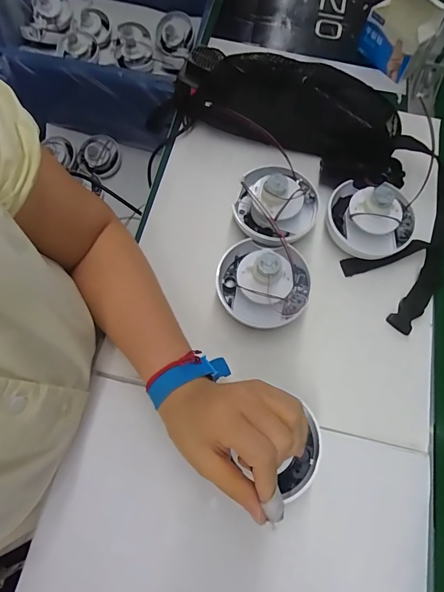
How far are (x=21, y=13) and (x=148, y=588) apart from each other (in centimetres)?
129.4

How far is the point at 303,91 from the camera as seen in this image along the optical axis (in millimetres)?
504

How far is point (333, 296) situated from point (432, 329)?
122 mm

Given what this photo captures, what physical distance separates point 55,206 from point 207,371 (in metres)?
0.211

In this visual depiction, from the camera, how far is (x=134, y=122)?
0.851 meters

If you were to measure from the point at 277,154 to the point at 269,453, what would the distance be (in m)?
0.422

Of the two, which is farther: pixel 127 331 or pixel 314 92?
pixel 314 92

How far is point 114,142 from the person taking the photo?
3.097 ft

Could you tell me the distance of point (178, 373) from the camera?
32.8cm

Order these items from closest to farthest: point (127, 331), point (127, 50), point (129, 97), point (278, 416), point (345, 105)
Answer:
point (278, 416)
point (127, 331)
point (345, 105)
point (129, 97)
point (127, 50)

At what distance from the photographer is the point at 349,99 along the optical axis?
1.612ft

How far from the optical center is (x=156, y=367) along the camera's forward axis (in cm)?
33.5

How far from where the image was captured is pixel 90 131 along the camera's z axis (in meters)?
0.951

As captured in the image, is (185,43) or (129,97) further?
(185,43)

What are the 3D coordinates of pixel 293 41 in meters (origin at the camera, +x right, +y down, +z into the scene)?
(0.123, -0.439, 0.630)

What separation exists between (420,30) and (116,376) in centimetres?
63.3

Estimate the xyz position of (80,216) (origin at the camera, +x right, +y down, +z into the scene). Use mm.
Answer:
(-142, -80, 368)

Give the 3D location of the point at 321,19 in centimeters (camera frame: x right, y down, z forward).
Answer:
(17.5, -48.6, 64.3)

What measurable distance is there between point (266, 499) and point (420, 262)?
1.192ft

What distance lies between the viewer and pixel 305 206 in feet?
1.528

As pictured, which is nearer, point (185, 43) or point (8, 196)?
point (8, 196)

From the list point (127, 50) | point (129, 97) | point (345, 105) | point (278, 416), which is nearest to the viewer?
point (278, 416)

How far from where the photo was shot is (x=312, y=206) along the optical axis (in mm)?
465
